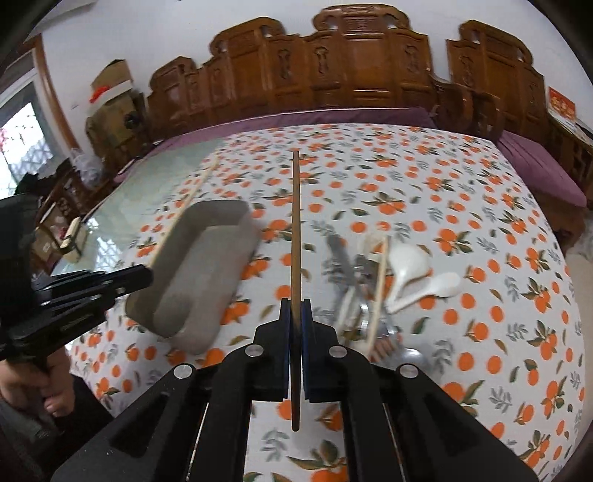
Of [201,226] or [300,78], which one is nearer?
[201,226]

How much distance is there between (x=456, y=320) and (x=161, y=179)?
0.80 meters

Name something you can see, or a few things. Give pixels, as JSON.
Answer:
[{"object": "dark chopstick", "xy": [295, 230]}]

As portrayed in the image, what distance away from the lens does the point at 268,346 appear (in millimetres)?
83

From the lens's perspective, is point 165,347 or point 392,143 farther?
point 392,143

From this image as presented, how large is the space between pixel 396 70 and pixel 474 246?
3.677 feet

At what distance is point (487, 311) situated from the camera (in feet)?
0.60

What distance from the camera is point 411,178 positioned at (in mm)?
358

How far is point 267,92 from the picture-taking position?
3.689ft

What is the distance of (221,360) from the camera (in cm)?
22.1

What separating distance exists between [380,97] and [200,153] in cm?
94.3

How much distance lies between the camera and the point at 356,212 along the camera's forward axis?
326 mm

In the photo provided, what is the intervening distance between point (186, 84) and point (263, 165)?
1.45m

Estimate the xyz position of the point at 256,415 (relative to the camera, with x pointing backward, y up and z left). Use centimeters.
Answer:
(-17.5, -15.9, 3.7)

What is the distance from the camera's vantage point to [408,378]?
2.39 inches

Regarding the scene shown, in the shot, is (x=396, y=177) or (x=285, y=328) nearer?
(x=285, y=328)

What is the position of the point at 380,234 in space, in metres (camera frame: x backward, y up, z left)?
(-0.290, 0.020, -0.114)

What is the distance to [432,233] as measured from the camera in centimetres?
27.2
